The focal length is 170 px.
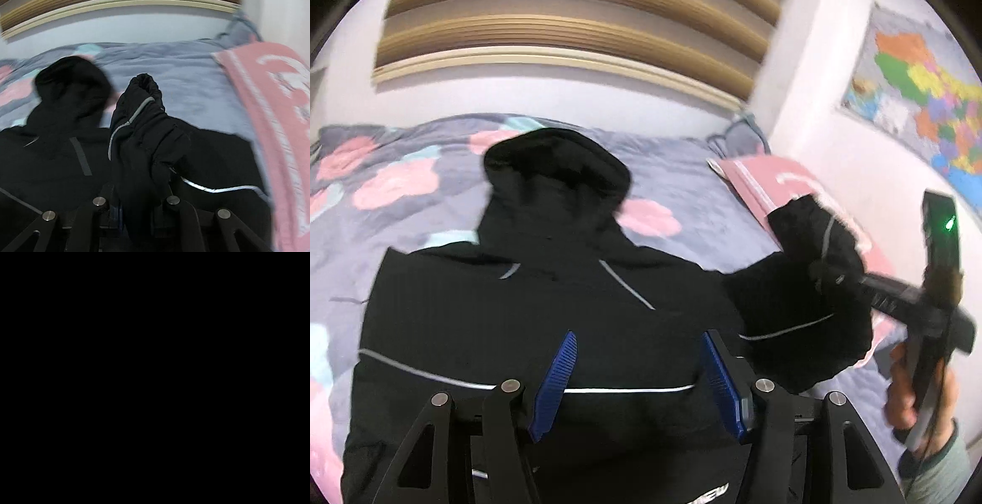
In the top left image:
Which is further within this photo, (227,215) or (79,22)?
(79,22)

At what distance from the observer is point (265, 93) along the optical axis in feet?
1.232

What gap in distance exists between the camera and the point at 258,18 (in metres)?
0.520

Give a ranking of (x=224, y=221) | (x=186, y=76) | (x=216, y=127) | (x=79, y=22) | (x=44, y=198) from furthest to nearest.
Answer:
(x=79, y=22)
(x=186, y=76)
(x=216, y=127)
(x=44, y=198)
(x=224, y=221)

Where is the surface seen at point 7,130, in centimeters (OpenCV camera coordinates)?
(-43.1, 1.2, 34.3)

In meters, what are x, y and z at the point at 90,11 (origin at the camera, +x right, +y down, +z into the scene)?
(-0.304, -0.579, 0.637)

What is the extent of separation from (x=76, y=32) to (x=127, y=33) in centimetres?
27.8

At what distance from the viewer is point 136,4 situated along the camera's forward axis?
0.615m

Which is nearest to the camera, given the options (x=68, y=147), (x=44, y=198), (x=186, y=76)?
(x=44, y=198)

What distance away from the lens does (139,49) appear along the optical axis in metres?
0.704

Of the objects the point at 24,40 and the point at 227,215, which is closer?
the point at 227,215

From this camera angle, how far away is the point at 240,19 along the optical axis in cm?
58.0

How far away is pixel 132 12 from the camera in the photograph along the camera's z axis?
0.666 metres

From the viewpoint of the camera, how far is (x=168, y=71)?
58.1cm

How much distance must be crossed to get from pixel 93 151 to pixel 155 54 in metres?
0.526

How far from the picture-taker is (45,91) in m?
0.416

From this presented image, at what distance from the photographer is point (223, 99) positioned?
46.7 centimetres

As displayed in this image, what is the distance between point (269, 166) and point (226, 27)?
2.432 feet

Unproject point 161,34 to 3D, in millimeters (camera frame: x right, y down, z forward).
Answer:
(42, -467, 755)

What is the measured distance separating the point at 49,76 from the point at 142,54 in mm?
405

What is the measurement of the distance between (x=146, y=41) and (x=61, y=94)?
1.782 ft

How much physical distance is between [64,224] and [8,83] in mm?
947
